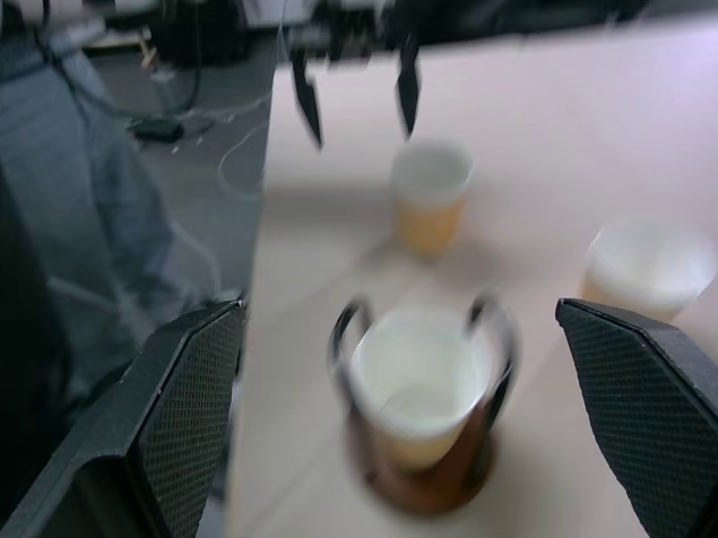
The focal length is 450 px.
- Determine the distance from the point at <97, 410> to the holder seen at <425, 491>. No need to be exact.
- ~0.26 m
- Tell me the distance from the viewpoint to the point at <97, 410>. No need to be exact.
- ~0.06 m
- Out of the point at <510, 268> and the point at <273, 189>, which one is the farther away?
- the point at <273, 189>
